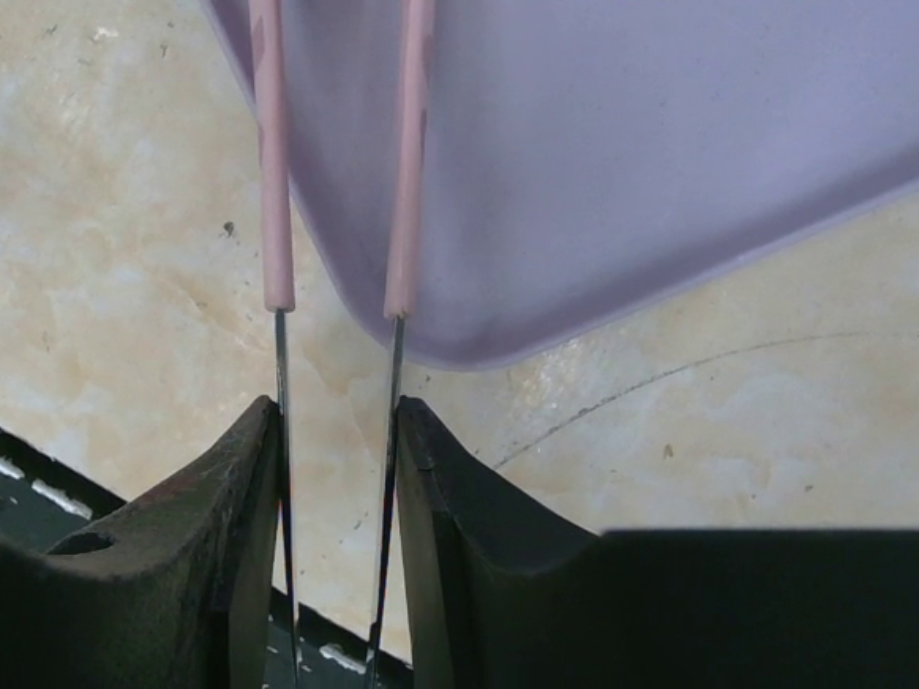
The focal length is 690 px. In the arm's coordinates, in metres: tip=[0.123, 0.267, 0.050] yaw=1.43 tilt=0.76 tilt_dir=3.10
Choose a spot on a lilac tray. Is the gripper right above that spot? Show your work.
Lilac tray: at (703, 87)
Where the gripper would land: (359, 371)
Offset right in the picture: about 0.085 m
Offset up in the picture: about 0.075 m
Picture right, in the arm's axes = (cos(yaw), sin(yaw)) = (cos(1.43), sin(1.43)) = (0.140, 0.990)
Picture up, in the arm's axes = (-sin(yaw), cos(yaw)) = (-0.990, 0.140)
Move = offset right * picture right + offset up * picture up = 0.085 * (0.140, 0.990) + 0.075 * (-0.990, 0.140) = (-0.062, 0.095) m
Target = tip + move = (0.123, 0.267) + (-0.062, 0.095) = (0.061, 0.362) m
Length of the move = sqrt((-0.062)^2 + 0.095^2) = 0.113 m
Lined up (within 0.02 m)? 0.113 >= 0.02, so no
